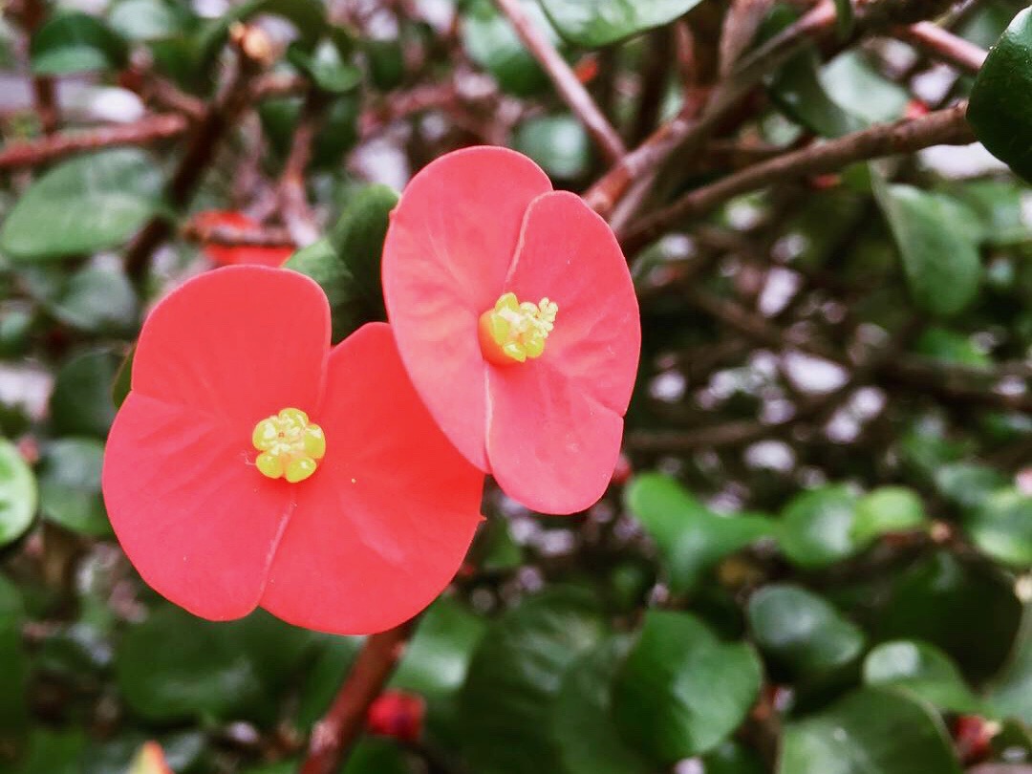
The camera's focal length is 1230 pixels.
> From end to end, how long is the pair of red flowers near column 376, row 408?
4.2cm
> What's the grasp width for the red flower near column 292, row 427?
2.8cm
